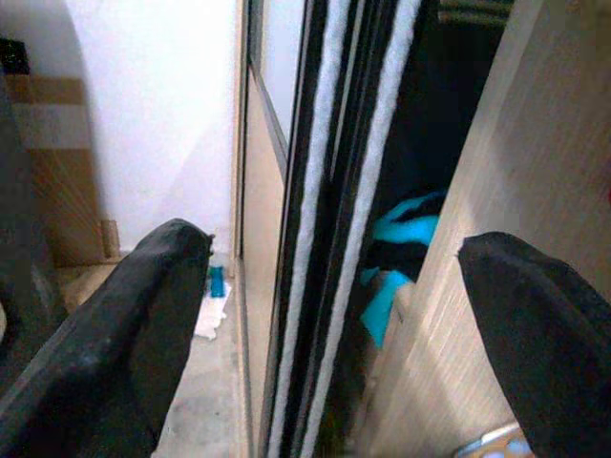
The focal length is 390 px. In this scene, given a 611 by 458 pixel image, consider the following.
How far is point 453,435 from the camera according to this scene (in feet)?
1.749

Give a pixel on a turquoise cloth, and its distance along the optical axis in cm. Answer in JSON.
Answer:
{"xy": [416, 230], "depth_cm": 47.7}

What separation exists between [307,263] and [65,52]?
0.954 metres

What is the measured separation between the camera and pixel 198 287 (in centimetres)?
9.1

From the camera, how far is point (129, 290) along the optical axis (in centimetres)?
6.5

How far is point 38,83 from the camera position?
925mm

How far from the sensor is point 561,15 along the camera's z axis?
0.829ft

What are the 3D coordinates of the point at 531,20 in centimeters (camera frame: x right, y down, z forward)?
(15.0, -13.7, 25.9)

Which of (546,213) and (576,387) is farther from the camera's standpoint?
(546,213)

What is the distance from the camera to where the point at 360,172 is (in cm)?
25.4

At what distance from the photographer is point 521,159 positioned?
12.19 inches

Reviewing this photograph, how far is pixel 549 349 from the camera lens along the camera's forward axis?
0.068 m

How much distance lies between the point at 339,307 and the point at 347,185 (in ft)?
0.352

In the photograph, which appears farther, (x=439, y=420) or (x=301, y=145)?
(x=439, y=420)

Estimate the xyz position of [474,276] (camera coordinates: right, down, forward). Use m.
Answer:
(0.041, 0.013, 0.095)

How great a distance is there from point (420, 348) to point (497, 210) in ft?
0.563

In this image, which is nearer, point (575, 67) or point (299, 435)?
point (575, 67)

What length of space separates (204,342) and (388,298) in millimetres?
731
